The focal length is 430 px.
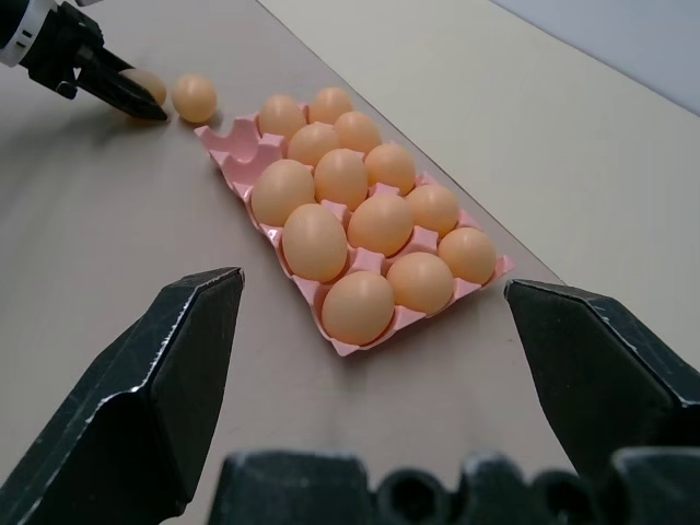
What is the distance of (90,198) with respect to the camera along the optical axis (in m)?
0.321

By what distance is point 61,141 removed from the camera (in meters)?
0.359

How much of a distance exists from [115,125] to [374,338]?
310 mm

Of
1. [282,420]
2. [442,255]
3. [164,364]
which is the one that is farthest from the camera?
[442,255]

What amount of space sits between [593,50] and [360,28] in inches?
13.33

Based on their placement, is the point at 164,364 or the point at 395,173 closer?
the point at 164,364

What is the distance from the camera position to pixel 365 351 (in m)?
0.265

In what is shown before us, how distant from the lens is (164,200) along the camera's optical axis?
0.330 meters

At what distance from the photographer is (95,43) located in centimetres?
33.5

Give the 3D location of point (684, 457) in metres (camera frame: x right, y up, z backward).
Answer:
(0.040, -0.023, -0.049)

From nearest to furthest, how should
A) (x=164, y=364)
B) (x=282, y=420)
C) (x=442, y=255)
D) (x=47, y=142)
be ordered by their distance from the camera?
(x=164, y=364) < (x=282, y=420) < (x=442, y=255) < (x=47, y=142)

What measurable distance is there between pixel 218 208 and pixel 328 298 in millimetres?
138

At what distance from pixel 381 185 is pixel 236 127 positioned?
0.455 feet

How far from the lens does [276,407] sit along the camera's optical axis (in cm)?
23.3

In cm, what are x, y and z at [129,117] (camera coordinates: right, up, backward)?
(-19.7, 13.2, -39.4)

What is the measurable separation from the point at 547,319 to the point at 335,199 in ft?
0.760

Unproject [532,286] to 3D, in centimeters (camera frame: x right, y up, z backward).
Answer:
(4.0, -0.6, -9.2)

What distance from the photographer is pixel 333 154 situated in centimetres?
31.3

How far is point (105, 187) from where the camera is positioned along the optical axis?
1.087ft

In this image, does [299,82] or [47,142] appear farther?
[299,82]

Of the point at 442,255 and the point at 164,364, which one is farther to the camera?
the point at 442,255

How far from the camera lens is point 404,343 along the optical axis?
0.271 m

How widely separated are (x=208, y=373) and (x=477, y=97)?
519 mm
